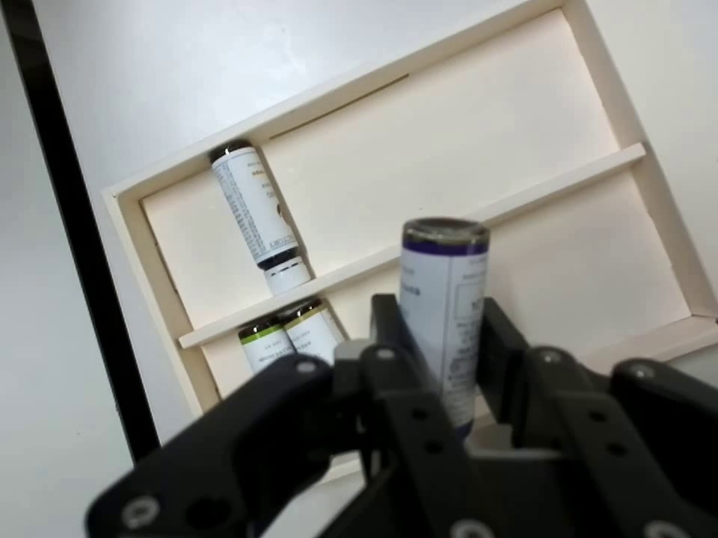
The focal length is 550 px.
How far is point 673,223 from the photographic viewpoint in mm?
266

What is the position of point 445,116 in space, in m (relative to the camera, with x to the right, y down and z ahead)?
(0.045, -0.080, 0.291)

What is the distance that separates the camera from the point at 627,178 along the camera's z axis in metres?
0.283

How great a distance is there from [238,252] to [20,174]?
14.0 cm

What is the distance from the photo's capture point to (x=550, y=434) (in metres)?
0.106

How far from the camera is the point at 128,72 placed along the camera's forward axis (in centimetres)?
30.8

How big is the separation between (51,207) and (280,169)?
13.7cm

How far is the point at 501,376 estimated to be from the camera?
0.462 feet

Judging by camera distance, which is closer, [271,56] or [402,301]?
[402,301]

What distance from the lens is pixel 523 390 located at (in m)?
0.127

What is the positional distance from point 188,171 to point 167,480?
0.768ft

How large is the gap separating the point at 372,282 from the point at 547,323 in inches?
3.67

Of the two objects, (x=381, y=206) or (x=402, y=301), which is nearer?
(x=402, y=301)

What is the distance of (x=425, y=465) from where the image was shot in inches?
3.31

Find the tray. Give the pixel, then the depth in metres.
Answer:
(446, 149), 0.291 metres

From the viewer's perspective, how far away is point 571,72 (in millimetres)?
284

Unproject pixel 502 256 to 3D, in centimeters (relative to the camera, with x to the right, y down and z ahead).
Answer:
(7.5, -0.6, 29.0)

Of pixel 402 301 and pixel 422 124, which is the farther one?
pixel 422 124
